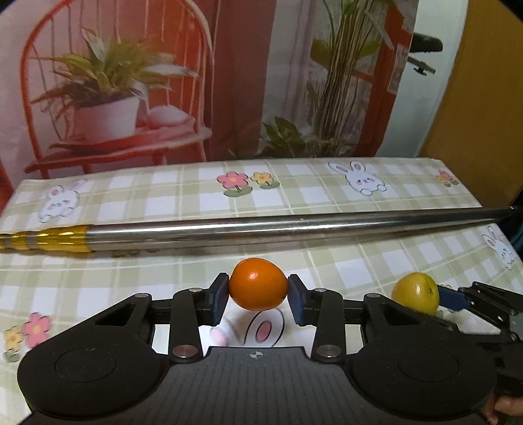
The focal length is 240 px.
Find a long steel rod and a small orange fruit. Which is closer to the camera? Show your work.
Long steel rod: pixel (242, 230), depth ≈ 23.1 cm
Small orange fruit: pixel (257, 283), depth ≈ 13.1 cm
Comparison: 13.1 < 23.1
Closer: small orange fruit
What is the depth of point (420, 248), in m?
0.264
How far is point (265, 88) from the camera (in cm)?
46.7
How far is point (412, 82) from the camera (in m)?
0.737
